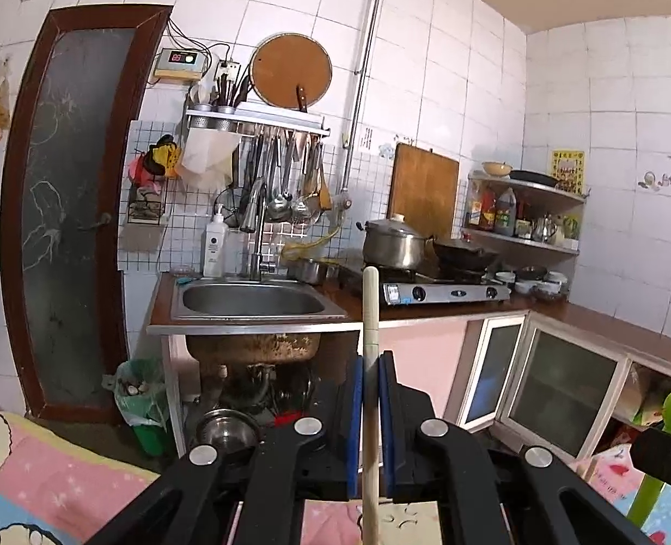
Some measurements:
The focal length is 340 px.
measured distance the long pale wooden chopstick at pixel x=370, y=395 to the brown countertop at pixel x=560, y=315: 1.6 m
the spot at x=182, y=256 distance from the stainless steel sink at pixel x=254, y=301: 0.4 m
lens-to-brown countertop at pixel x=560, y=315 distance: 1.3 m
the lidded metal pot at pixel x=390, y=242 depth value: 1.2 m
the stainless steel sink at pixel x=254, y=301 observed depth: 1.1 m
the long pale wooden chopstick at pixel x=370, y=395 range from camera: 0.1 m
